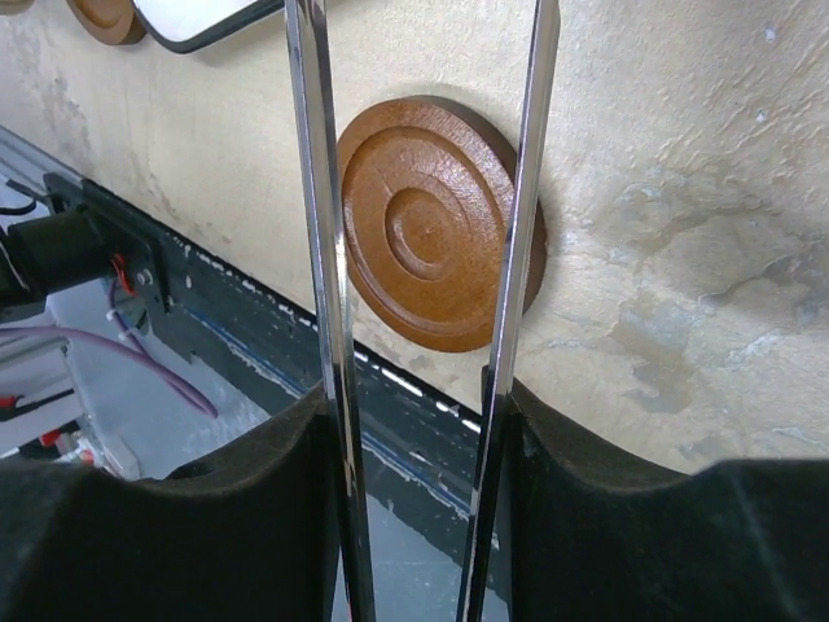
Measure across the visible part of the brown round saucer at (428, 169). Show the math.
Real span ≈ 10.8 cm
Edge pixels: (413, 341), (431, 98)
Span in pixels = √((431 − 413)² + (341 − 98)²) = 244 px
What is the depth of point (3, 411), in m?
0.90
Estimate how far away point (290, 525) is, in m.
0.07
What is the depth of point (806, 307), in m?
0.15
